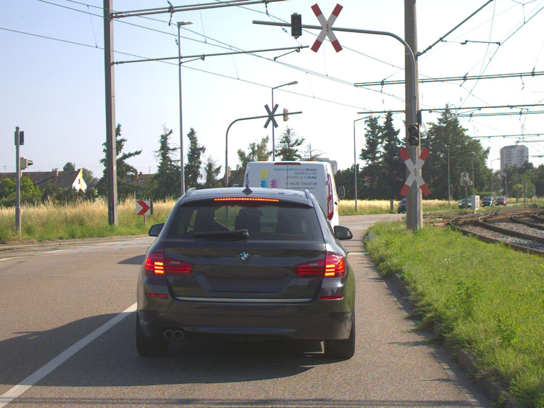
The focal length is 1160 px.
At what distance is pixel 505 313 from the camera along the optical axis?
1104cm

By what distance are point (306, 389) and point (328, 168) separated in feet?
45.5

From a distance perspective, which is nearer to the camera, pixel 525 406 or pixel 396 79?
pixel 525 406

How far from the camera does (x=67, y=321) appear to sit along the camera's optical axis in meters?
12.7

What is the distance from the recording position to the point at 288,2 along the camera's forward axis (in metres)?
37.3

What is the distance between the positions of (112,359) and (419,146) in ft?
80.3

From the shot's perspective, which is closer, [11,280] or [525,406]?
[525,406]

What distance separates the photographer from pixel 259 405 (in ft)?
26.6

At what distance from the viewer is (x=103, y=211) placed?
1623 inches

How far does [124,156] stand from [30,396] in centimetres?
3184

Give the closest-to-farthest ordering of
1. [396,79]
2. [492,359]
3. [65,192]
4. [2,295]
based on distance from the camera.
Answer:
[492,359] < [2,295] < [65,192] < [396,79]

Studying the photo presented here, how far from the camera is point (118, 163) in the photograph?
131 feet

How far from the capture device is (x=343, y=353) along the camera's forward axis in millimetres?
9671

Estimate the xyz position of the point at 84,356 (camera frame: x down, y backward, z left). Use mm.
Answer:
(1309, -10079, 1620)

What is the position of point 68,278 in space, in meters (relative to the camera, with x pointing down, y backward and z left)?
(1.15, -17.93, 3.12)

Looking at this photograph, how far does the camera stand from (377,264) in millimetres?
22241

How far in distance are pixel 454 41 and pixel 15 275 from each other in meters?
18.4

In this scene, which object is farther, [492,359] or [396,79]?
[396,79]

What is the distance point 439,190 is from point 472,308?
18561 millimetres

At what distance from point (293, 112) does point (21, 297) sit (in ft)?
147

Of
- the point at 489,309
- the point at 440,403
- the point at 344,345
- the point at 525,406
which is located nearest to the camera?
the point at 525,406

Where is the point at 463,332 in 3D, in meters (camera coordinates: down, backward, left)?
(1.17, -10.69, -1.76)

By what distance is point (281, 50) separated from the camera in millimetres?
37095
